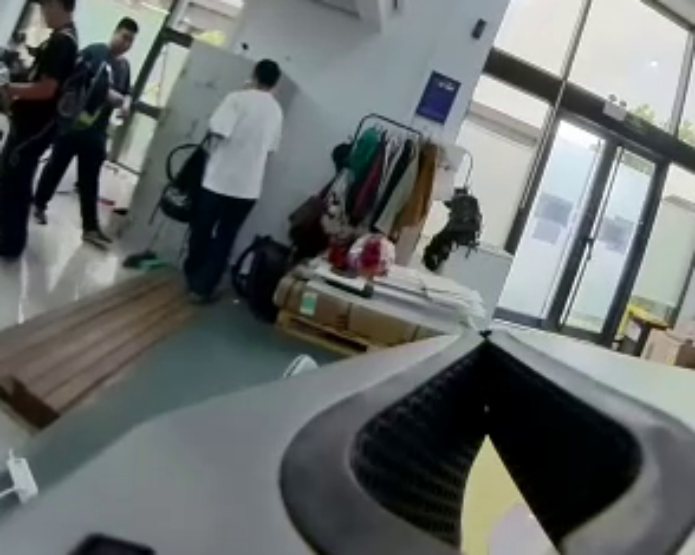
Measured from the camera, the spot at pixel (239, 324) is 231.5cm away.
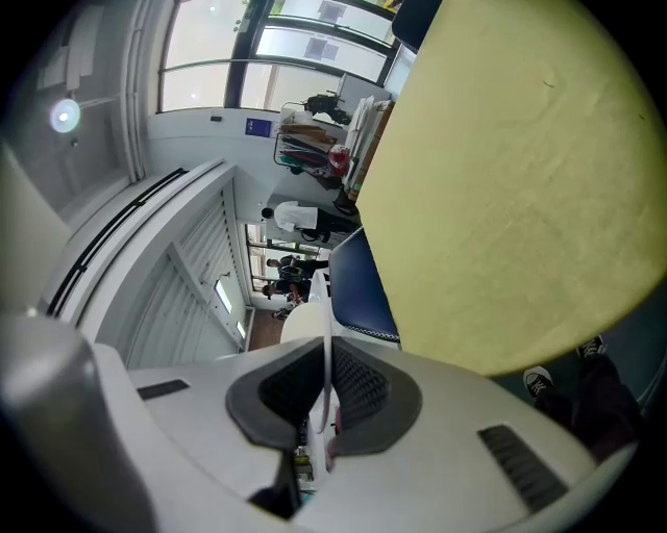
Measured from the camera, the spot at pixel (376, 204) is 45.4cm away.
